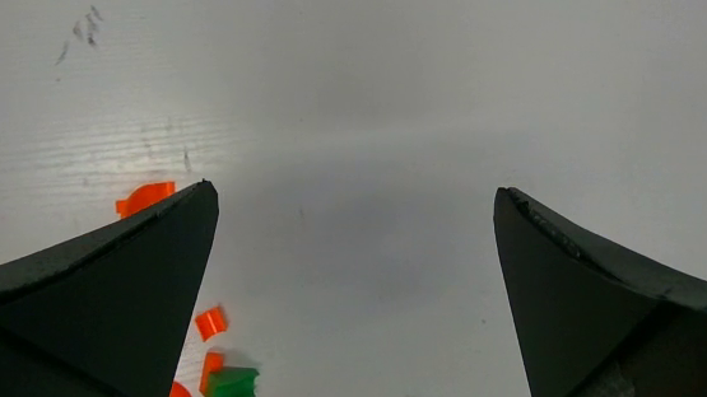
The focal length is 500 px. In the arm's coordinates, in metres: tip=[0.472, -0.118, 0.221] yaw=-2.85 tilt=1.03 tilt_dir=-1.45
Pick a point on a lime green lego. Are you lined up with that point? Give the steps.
Lime green lego: at (229, 386)
Where the gripper would land if it went straight down: (284, 195)
Error right in the picture ≈ -0.032 m
Error up in the picture ≈ -0.119 m
Picture right, in the arm's axes = (cos(yaw), sin(yaw)) = (cos(-2.85), sin(-2.85)) = (-0.958, -0.287)
Picture up, in the arm's axes = (-sin(yaw), cos(yaw)) = (0.287, -0.958)
Move = error right * picture right + error up * picture up = -0.032 * (-0.958, -0.287) + (-0.119) * (0.287, -0.958) = (-0.003, 0.123) m
Target = tip + move = (0.472, -0.118) + (-0.003, 0.123) = (0.469, 0.005) m
Length of the move = sqrt((-0.003)^2 + 0.123^2) = 0.123 m
Lined up (within 0.02 m)? 0.123 >= 0.02, so no
